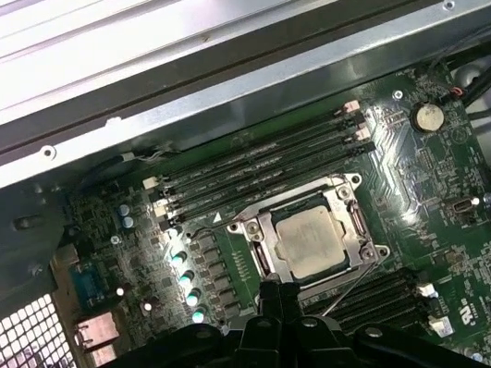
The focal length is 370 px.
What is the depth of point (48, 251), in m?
0.202
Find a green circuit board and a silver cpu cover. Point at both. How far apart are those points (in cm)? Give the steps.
Green circuit board: at (418, 174), depth ≈ 26.7 cm
Silver cpu cover: at (307, 234), depth ≈ 25.5 cm
Difference in the image plane ≈ 9.2 cm
Depth difference = 26.7 - 25.5 = 1.2 cm
Straight-line distance = √(difference in the image plane² + depth difference²) = √(9.2² + 1.2²) = 9.3 cm
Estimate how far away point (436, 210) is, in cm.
26.6
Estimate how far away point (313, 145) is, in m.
0.265
